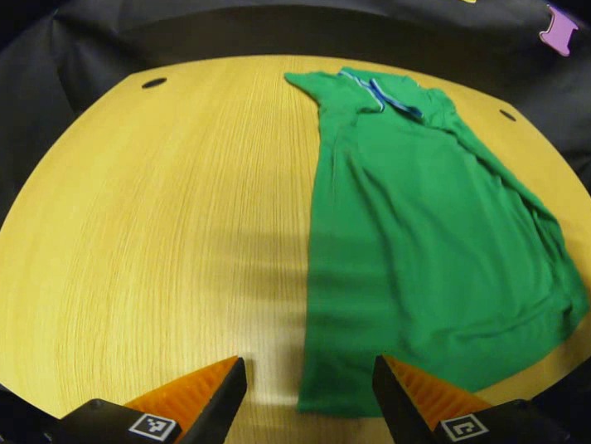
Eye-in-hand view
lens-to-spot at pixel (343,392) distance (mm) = 130
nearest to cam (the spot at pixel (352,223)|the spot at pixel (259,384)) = spot at pixel (259,384)
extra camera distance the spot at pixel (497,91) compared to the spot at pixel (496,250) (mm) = 282
